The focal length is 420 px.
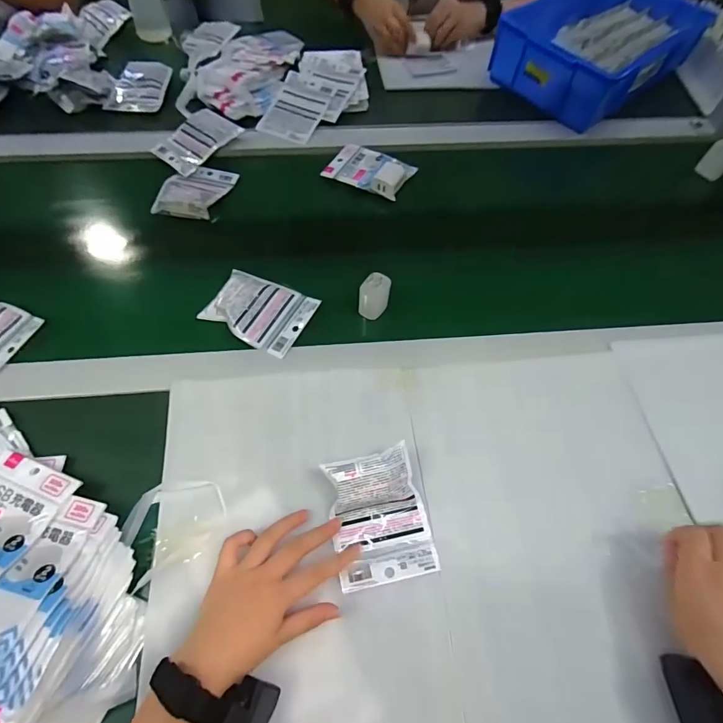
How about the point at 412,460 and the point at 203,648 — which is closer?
the point at 203,648

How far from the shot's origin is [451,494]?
17.21 inches

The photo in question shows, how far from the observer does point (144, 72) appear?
2.567 feet

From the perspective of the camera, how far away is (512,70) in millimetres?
807

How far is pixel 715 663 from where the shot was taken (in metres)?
0.309

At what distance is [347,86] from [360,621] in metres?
0.840

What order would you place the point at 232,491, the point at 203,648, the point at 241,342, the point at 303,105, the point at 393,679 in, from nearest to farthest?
1. the point at 203,648
2. the point at 393,679
3. the point at 232,491
4. the point at 241,342
5. the point at 303,105

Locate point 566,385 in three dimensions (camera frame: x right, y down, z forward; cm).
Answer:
(24.8, 3.2, 51.0)

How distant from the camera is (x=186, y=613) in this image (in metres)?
0.369

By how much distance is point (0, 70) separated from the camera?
0.769 metres

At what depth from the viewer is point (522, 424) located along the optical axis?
48.1cm

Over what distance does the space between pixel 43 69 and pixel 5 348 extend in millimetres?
560

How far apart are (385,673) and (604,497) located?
0.282 metres

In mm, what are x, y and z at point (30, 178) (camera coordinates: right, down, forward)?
(-728, -397, 932)

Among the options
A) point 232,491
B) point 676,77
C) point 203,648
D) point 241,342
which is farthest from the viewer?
point 676,77

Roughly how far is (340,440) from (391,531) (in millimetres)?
112

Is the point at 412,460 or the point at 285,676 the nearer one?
the point at 285,676

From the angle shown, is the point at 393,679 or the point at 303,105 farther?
the point at 303,105

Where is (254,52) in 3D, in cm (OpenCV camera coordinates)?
(-20.5, -58.7, 83.8)

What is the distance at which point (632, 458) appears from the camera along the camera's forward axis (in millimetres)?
459

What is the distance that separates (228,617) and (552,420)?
1.291ft

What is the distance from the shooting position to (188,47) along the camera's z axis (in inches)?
32.82

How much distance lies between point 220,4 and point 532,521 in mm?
1440
